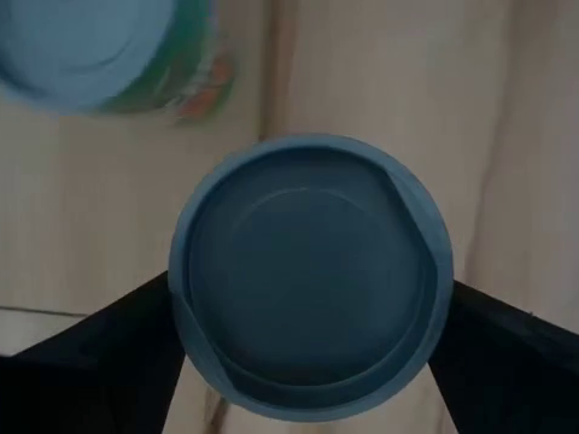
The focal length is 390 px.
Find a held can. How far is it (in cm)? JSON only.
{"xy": [310, 276], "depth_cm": 9.2}
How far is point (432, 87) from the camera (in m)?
0.204
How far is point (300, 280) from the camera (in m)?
0.092
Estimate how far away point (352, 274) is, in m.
0.092
